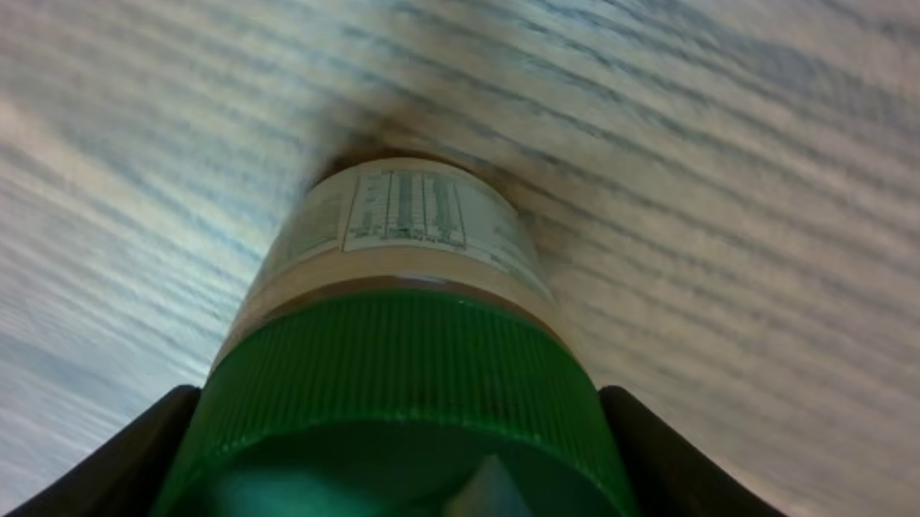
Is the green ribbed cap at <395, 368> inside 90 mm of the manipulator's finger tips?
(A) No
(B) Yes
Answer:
(B) Yes
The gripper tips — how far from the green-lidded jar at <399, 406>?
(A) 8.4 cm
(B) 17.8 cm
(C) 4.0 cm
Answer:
(C) 4.0 cm
